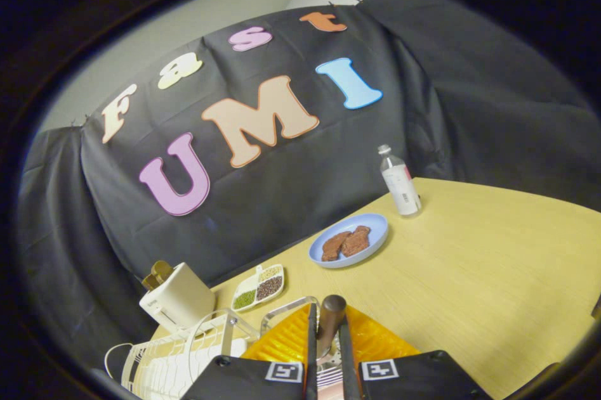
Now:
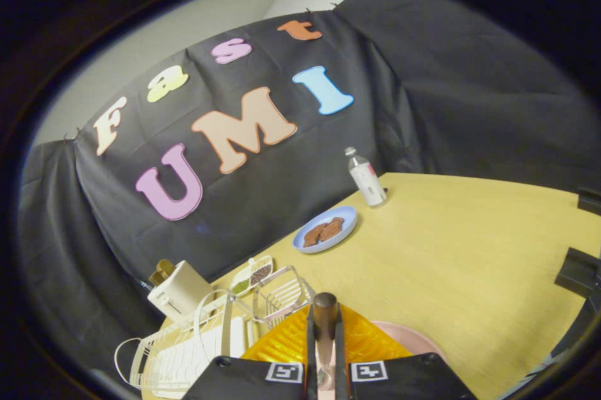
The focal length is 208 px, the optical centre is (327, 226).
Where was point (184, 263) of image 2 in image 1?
[183, 265]
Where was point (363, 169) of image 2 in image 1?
[399, 172]
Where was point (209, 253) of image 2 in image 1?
[213, 253]
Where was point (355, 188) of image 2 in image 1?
[382, 193]
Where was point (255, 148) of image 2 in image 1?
[271, 140]
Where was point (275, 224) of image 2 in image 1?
[288, 227]
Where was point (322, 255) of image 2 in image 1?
[345, 271]
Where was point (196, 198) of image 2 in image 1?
[202, 193]
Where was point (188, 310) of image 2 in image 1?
[183, 322]
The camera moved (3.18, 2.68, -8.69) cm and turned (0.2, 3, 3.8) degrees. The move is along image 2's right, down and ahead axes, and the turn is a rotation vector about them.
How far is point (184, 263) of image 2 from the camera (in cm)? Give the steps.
In image 1: (183, 265)
Lens distortion: too large to triangulate
Depth ~ 55.4 cm
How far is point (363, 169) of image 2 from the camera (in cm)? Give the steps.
In image 1: (399, 172)
Lens distortion: too large to triangulate
Depth ~ 54.3 cm
